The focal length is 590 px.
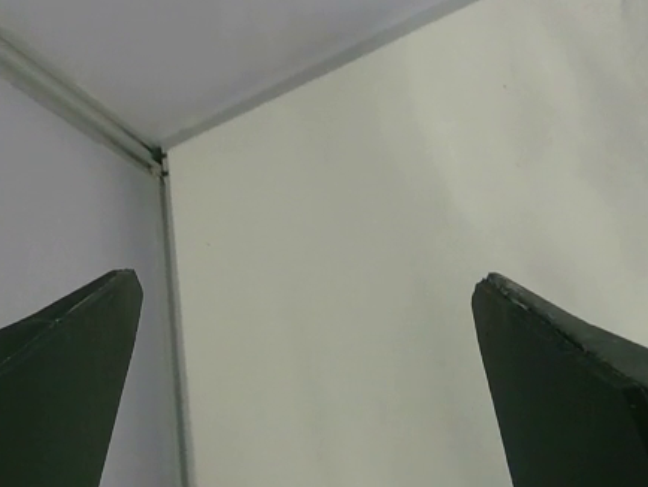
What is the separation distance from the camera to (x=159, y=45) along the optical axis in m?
0.643

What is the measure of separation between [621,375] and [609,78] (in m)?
0.539

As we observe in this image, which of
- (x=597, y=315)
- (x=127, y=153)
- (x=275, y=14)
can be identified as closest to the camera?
(x=597, y=315)

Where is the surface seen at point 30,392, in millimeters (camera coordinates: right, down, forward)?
(-47, 24, 92)

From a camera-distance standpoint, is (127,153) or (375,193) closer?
(375,193)

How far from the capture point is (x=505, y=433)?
12.9cm

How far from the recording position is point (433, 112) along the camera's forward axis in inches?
24.07

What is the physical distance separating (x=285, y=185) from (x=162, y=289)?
0.201 metres

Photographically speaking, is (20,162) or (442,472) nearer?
(442,472)

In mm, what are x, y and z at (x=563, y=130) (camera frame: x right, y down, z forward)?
(223, -105, 546)

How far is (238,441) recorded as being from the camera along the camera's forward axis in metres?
0.572

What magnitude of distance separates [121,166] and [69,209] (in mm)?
136

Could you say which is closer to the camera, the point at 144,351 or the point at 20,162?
the point at 20,162

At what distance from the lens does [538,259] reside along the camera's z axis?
51.5 cm

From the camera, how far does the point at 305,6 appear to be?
638 millimetres

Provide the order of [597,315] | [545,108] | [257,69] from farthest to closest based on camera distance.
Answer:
[257,69]
[545,108]
[597,315]

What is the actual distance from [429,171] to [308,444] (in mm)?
287

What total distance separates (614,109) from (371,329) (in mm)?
300

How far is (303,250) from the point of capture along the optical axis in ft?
2.028

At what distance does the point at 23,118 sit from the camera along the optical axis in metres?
0.605

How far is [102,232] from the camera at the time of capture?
666mm

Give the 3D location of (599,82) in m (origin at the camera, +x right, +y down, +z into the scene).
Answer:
(0.258, -0.151, 0.548)

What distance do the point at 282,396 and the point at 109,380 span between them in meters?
0.457
